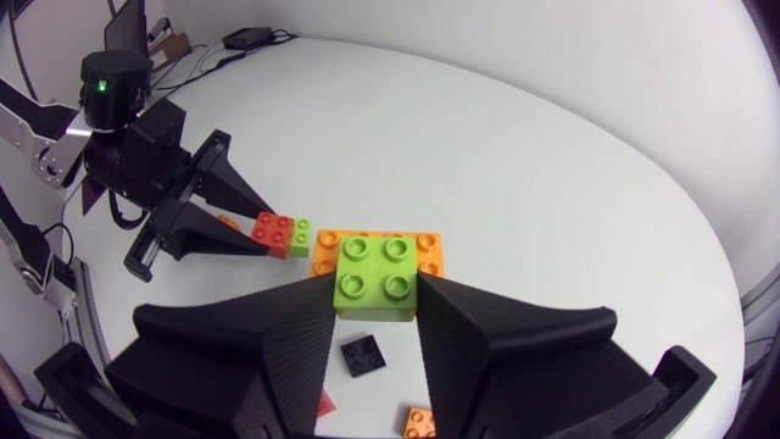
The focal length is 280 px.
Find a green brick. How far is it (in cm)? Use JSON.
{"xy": [374, 294], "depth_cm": 10.3}
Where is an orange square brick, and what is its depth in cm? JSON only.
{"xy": [427, 239], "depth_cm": 12.2}
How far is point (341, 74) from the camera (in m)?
0.580
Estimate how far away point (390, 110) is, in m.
0.469
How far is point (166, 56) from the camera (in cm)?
141.0
